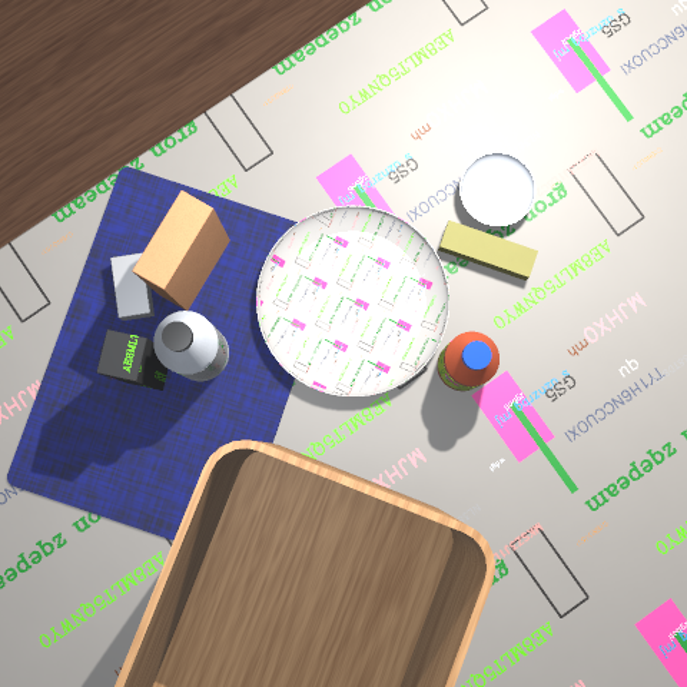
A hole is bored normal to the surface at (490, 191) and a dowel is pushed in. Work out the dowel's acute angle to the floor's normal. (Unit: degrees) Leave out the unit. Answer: 0
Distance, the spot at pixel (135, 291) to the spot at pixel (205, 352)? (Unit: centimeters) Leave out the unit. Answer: 16.4
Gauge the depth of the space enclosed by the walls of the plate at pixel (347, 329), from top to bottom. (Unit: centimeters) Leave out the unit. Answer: 2.0
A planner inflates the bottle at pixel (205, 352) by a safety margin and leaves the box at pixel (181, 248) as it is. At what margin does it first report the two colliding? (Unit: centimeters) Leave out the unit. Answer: 1.9
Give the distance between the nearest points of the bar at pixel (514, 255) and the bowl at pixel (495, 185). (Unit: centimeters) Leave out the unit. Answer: 0.9
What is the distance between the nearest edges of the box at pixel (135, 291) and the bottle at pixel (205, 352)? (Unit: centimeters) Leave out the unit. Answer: 3.8
